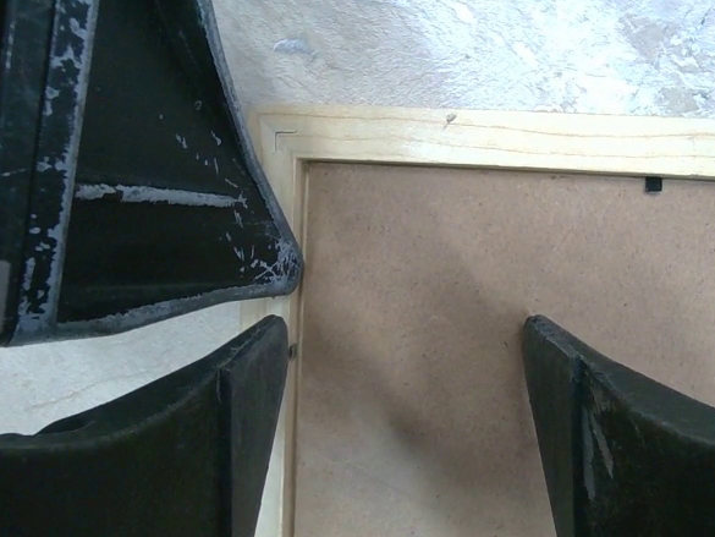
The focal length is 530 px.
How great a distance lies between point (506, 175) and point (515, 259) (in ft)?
0.079

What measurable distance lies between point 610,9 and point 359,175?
0.086 m

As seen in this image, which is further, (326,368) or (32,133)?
(326,368)

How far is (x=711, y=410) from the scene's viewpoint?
78mm

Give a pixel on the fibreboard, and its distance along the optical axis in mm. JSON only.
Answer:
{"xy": [642, 288], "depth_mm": 142}

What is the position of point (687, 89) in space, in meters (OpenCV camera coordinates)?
(0.094, -0.051, 0.142)

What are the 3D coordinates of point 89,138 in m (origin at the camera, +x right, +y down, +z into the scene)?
(-0.044, -0.021, 0.092)

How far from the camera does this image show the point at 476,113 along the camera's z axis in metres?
0.141

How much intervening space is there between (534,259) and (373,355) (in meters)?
0.055

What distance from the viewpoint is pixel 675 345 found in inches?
5.57

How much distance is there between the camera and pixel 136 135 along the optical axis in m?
0.100

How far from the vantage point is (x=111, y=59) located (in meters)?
0.093

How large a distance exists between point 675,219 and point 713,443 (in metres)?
0.101

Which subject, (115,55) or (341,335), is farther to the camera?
(341,335)

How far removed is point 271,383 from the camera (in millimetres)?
133

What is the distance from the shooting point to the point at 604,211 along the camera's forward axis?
142 millimetres

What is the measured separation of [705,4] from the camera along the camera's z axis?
0.139 meters

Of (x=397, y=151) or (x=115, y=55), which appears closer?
(x=115, y=55)
